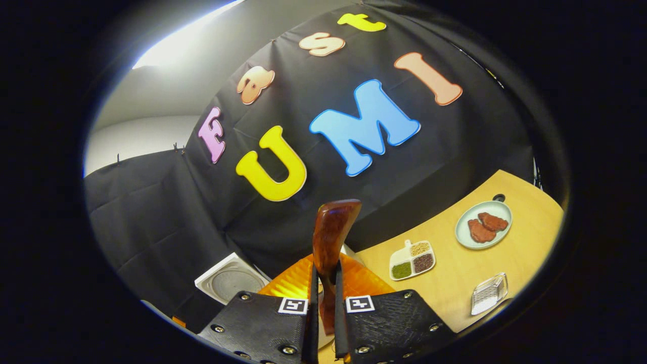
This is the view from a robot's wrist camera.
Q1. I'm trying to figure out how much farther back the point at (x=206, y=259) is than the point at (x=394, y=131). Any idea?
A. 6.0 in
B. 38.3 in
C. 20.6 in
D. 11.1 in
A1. A.

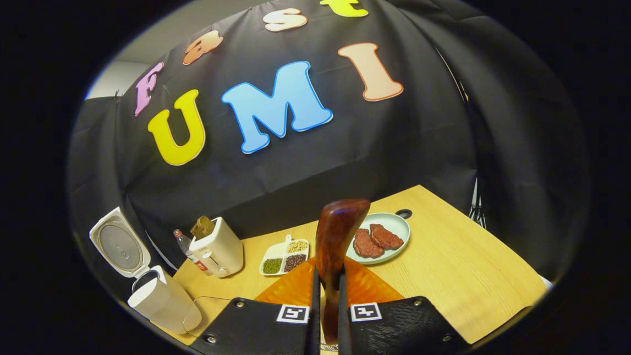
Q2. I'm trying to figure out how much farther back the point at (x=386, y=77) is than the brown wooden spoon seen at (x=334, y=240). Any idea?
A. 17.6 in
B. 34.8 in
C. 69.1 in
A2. A.

